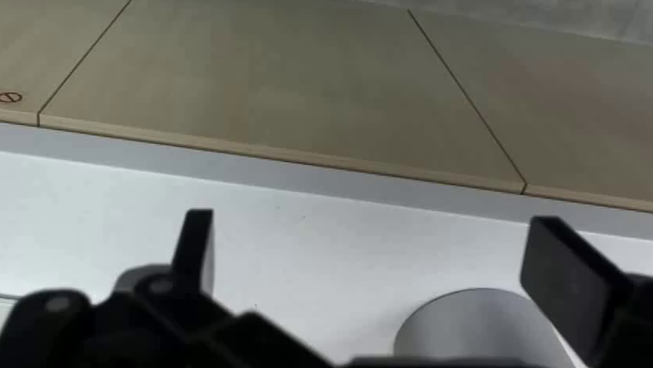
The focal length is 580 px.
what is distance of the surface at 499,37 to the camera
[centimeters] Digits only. 111.4
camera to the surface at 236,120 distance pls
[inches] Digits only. 23.0
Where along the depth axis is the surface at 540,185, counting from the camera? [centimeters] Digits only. 61.0
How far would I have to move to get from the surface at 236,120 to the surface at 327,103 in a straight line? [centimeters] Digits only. 13.9
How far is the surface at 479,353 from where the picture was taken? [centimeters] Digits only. 49.4
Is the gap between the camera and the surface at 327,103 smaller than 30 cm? no
